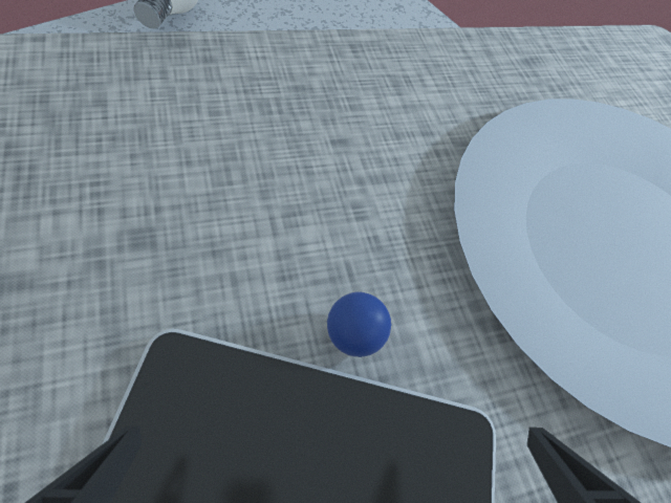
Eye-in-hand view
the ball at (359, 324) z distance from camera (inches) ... 7.2
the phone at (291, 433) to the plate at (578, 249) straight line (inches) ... 7.4
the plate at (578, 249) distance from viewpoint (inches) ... 9.9
